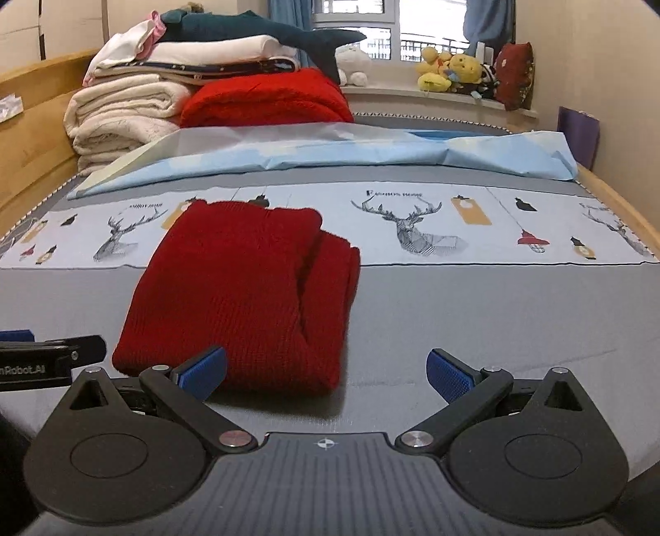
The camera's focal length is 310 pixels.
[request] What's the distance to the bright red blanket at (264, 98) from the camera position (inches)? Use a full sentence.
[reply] The z-distance from the camera to the bright red blanket at (264, 98) is 31.3 inches.
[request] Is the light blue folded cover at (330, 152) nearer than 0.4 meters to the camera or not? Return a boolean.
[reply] false
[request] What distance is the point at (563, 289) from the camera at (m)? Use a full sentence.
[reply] From the viewpoint of this photo, the point at (563, 289) is 0.385 meters away.
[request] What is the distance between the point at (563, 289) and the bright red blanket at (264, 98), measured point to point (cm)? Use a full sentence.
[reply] The actual distance between the point at (563, 289) and the bright red blanket at (264, 98) is close to 88.8 centimeters.
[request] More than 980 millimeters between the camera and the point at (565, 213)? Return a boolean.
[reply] false
